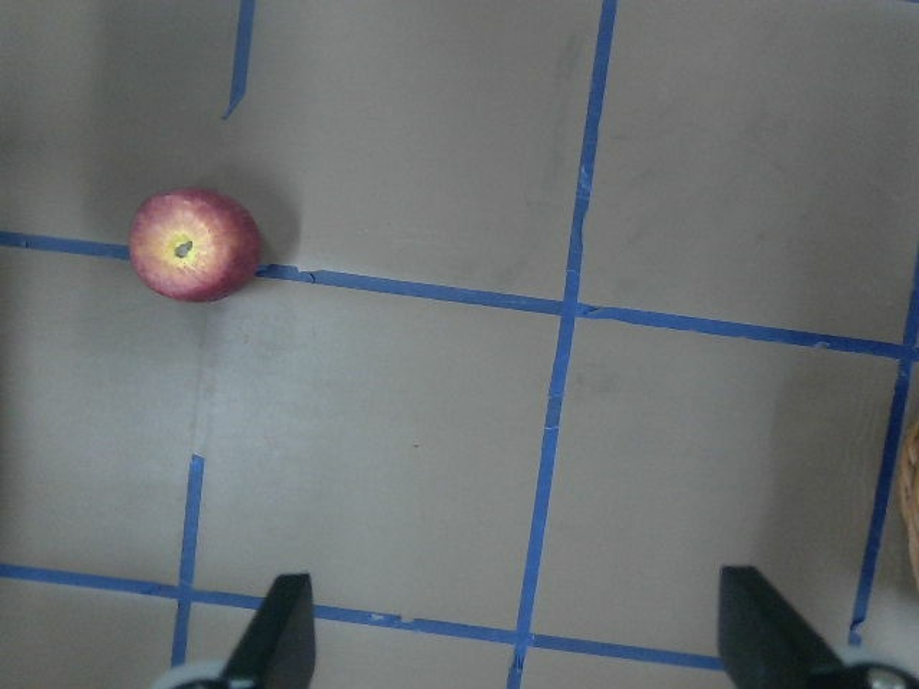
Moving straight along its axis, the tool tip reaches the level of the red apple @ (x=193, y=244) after 25.5 centimeters.
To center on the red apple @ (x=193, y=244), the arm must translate left.
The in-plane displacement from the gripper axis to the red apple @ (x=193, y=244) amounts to 17.6 centimeters to the left and 9.1 centimeters up.
